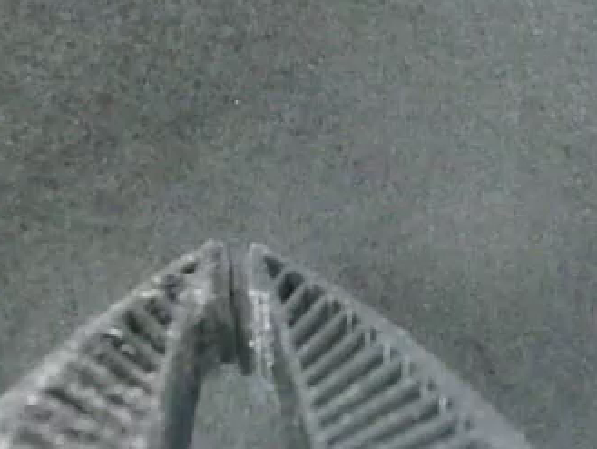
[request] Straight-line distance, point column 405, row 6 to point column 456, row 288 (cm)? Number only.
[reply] 6.8
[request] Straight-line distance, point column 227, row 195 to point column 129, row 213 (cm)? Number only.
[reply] 2.0
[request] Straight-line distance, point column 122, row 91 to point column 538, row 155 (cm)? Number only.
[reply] 9.5
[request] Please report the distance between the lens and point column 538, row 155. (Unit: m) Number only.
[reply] 0.189
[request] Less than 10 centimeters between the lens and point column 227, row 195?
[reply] no
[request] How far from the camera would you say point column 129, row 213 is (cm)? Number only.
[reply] 16.9
